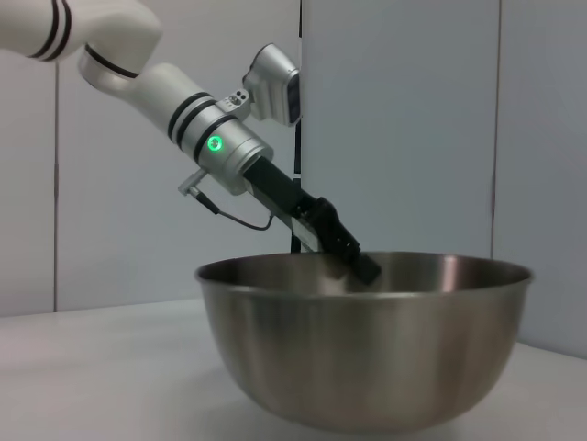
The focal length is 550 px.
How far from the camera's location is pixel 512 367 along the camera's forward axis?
59.5 centimetres

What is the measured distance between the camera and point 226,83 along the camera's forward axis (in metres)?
0.935

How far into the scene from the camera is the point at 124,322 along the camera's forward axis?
74.2 cm

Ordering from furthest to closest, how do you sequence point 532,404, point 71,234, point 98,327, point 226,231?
point 226,231 → point 71,234 → point 98,327 → point 532,404

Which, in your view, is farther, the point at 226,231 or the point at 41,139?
the point at 226,231

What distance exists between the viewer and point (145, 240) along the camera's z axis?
2.862ft

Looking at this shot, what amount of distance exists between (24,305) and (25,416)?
0.400 metres

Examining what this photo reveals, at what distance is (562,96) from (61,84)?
2.118 ft

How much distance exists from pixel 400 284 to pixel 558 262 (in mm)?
257

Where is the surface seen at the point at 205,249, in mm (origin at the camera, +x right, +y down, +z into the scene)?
(-159, 47, 939)

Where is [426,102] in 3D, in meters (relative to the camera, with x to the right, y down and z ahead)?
(0.181, -0.170, 0.793)

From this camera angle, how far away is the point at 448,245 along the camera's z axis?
0.776m

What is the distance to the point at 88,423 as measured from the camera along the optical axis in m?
0.409

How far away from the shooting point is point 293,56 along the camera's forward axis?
3.328 feet

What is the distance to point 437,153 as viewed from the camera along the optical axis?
0.780 m

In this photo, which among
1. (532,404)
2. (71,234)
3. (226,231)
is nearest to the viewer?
(532,404)

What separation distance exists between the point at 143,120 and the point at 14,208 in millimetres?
222

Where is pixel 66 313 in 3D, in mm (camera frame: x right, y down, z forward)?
(-326, 128, 783)

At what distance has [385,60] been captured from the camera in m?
0.853

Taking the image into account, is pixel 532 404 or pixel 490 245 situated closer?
pixel 532 404

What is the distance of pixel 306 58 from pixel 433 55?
29.5 cm

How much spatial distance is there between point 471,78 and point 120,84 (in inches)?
17.74

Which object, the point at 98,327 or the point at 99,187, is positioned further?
the point at 99,187
